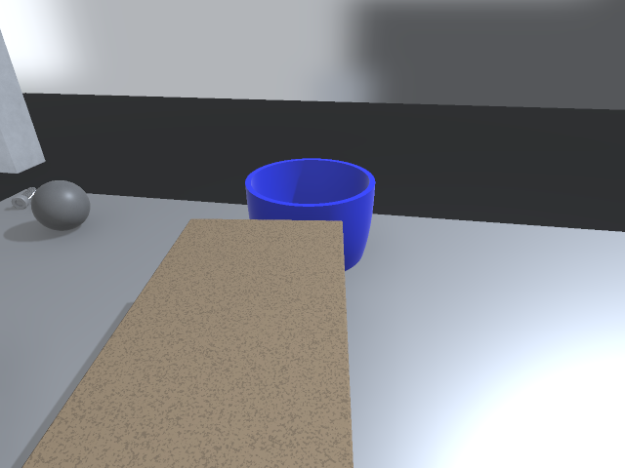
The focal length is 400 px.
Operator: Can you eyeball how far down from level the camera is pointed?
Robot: 29 degrees
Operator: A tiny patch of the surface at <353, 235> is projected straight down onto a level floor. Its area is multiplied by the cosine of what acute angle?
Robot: 86 degrees
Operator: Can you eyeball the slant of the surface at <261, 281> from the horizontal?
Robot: 0 degrees
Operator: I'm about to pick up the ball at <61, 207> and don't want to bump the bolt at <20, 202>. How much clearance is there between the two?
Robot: 4.8 cm
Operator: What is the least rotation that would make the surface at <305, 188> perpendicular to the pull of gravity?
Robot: 87 degrees
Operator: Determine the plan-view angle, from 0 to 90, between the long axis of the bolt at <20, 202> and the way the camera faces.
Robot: 10 degrees
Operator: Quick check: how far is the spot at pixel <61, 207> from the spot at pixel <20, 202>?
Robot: 9.2 cm
